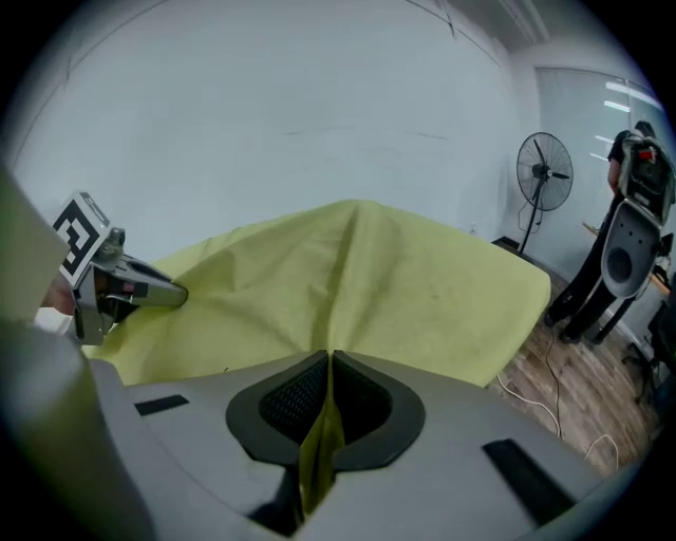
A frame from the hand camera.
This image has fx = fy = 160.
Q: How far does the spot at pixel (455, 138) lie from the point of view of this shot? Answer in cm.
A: 73.1 centimetres
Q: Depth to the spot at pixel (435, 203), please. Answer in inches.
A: 36.7 inches
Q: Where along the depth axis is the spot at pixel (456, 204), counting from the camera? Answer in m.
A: 1.002 metres
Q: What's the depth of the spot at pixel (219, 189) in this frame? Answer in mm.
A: 528 millimetres
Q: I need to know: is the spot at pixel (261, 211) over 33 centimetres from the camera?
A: yes
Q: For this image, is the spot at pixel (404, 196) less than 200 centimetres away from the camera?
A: yes
